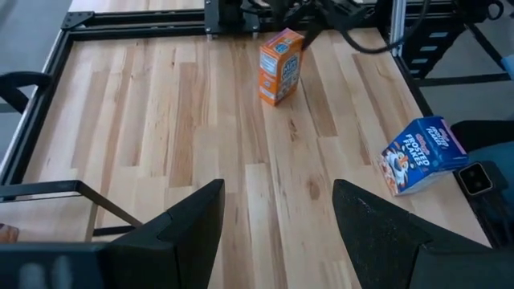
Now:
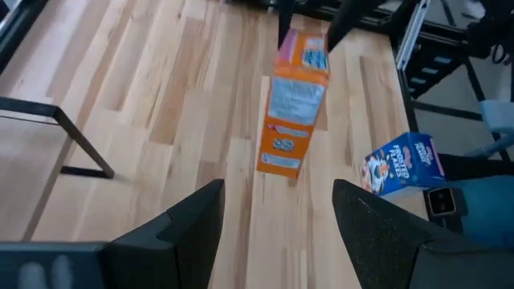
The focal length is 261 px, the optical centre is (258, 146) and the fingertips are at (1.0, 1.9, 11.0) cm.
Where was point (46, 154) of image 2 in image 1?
[77, 223]
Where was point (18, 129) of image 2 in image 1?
[49, 208]
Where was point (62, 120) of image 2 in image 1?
[84, 190]
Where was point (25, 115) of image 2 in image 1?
[52, 194]
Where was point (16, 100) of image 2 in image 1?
[41, 183]
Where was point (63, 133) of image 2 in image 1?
[87, 201]
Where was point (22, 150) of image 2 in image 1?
[55, 226]
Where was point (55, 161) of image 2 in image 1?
[87, 227]
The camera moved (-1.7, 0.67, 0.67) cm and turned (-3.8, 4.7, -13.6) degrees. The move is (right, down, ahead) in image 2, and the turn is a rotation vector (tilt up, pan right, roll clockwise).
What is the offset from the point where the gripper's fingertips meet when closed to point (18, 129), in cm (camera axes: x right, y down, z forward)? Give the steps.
Match in image 1: (49, 208)
Lens distortion: small, but the shift is too small to rely on once the turn is undone
Estimated depth ≈ 23.1 cm
Right of the camera ≈ -21.5 cm
Down from the camera ≈ -1.5 cm
From the fingertips = (right, down, depth) - fingertips = (-21.5, -1.5, 23.1) - (1.0, 1.9, 11.0) = (-22.5, -3.4, 12.1) cm
Would the fingertips close on that exact spot? no
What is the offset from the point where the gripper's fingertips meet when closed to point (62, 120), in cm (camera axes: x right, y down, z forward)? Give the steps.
Match in image 1: (84, 190)
Lens distortion: small
With the camera's turn undone = (84, 190) rotated by (3.8, -4.7, 13.6) degrees = (48, 128)
Disparity in x = 48 - 62 = -14 px
Pixels from centre = 48 - 258 = -210 px
Depth = (focal length × move right - pixels from centre × move ahead) / disparity = (261 × (-1.7) - (-210) × 0.67) / (-14) = (-443.7 - (-140.7)) / (-14) = -303 / (-14) = 21.6 cm
Right of the camera ≈ -16.5 cm
Down from the camera ≈ -2.2 cm
From the fingertips = (right, down, depth) - fingertips = (-16.5, -2.2, 21.6) - (1.0, 1.9, 11.0) = (-17.5, -4.1, 10.6) cm
Would the fingertips close on that exact spot? no
